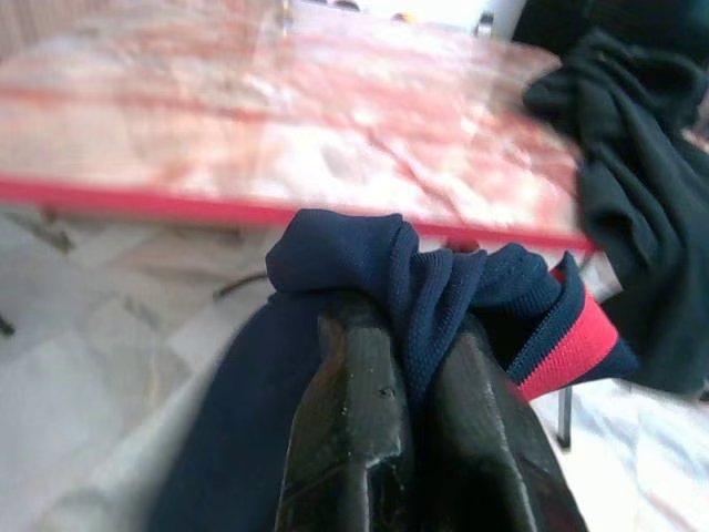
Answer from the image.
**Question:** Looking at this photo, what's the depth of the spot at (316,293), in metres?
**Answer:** 0.104

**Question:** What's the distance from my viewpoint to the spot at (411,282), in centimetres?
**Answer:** 8.3

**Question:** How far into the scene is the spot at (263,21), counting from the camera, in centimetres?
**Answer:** 71.4

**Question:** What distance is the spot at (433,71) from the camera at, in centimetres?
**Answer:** 61.4

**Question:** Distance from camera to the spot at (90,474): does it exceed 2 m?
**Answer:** No

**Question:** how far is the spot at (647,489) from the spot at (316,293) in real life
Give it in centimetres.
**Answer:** 120.7

